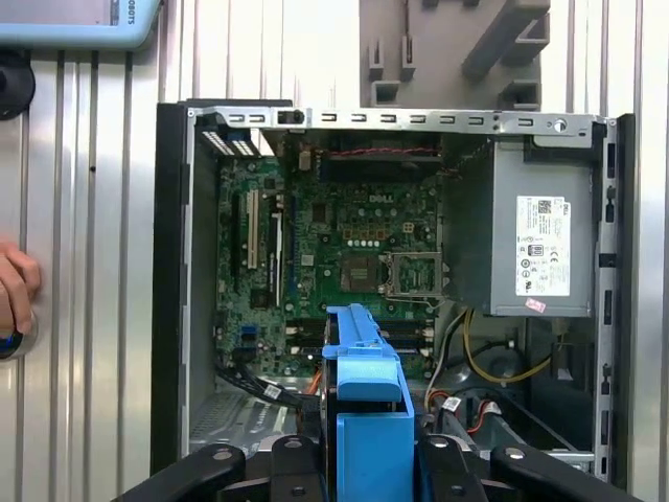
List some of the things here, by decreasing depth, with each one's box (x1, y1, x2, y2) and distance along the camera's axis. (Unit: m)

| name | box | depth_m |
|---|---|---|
| black cable | [441, 341, 508, 372] | 0.471 |
| green motherboard | [215, 158, 443, 379] | 0.462 |
| black cable | [214, 359, 301, 409] | 0.416 |

